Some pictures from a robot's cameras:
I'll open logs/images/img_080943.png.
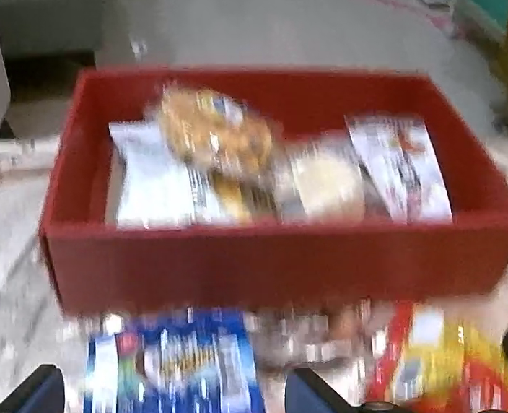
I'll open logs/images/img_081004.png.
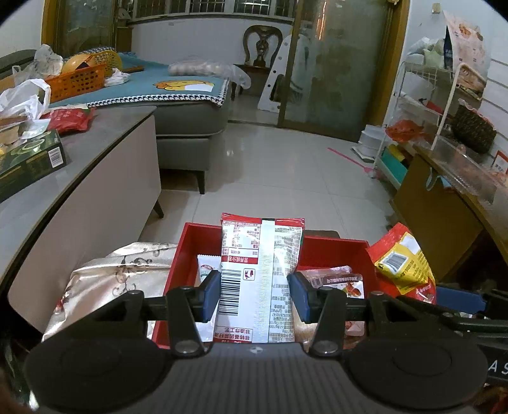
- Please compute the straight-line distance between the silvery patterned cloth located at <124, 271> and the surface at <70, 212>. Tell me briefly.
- Approximately 127 mm.
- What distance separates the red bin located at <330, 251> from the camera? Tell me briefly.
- 353 mm from the camera.
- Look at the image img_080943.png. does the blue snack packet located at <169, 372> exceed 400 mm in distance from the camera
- no
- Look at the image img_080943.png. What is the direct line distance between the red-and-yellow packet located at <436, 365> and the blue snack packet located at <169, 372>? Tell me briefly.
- Roughly 143 mm.
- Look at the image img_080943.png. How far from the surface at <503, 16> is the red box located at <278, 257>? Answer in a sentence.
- My estimate is 1071 mm.
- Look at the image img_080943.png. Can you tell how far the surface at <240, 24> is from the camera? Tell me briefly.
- Roughly 1323 mm from the viewpoint.
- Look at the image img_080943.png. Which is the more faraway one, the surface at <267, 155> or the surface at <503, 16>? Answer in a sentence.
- That's the surface at <503, 16>.
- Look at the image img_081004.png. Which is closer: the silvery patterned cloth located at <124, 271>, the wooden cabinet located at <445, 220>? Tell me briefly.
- Looks like the silvery patterned cloth.
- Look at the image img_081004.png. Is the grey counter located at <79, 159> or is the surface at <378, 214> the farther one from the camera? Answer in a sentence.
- The surface at <378, 214> is the farther one.
